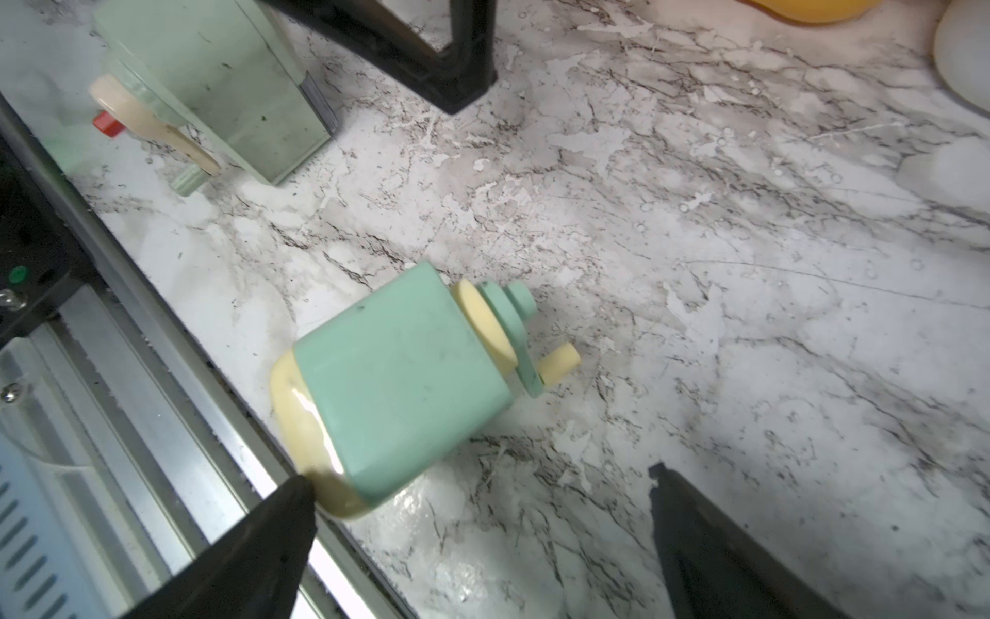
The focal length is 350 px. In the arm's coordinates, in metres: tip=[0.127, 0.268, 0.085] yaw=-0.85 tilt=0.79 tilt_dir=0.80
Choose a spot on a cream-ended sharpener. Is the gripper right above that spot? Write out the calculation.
Cream-ended sharpener: at (395, 385)
Where the gripper would land: (497, 466)
Gap right in the image ≈ -0.025 m
Gap up in the image ≈ 0.027 m
Image right, in the arm's axes = (cos(yaw), sin(yaw)) = (cos(-0.85), sin(-0.85)) = (0.660, -0.751)
Image up, in the arm's axes = (-sin(yaw), cos(yaw)) = (0.751, 0.660)
Move = gap right * image right + gap up * image up = -0.025 * (0.660, -0.751) + 0.027 * (0.751, 0.660) = (0.004, 0.037) m
Target = tip + move = (0.127, 0.268) + (0.004, 0.037) = (0.131, 0.305) m
Distance to move = sqrt(0.004^2 + 0.037^2) = 0.037 m
Lined up (within 0.02 m)? 0.037 >= 0.02, so no
